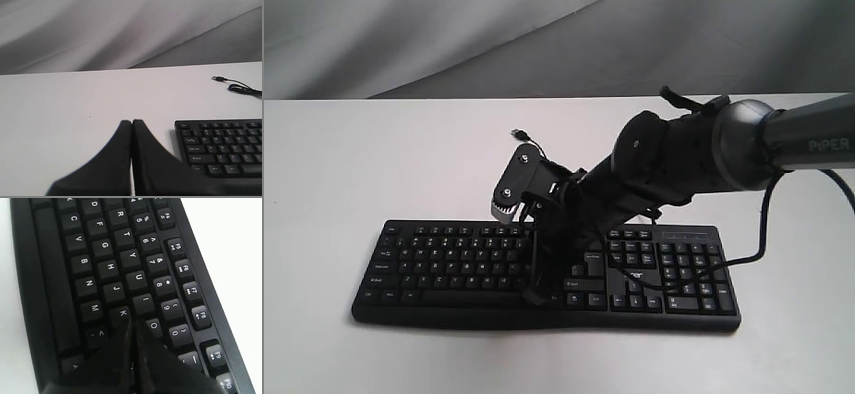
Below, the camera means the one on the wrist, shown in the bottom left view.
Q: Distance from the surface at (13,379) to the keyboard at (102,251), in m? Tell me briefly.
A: Looks like 0.115 m.
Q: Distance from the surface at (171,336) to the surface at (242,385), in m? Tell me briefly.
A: Looks like 0.059 m.
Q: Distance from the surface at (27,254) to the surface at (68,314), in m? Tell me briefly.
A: Looks like 0.059 m.
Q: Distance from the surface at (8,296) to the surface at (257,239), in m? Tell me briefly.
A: Looks like 0.225 m.
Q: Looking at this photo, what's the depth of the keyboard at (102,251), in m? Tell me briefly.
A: Roughly 0.159 m.
